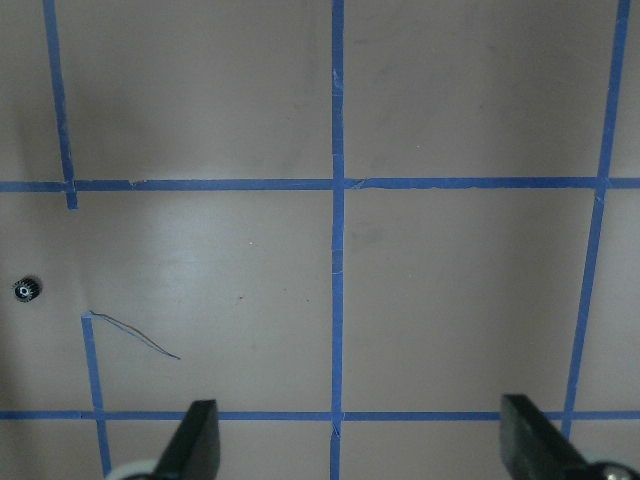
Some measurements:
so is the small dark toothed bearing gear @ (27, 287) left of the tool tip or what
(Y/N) Y.
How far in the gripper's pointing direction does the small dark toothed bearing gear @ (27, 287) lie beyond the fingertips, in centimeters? 27.9
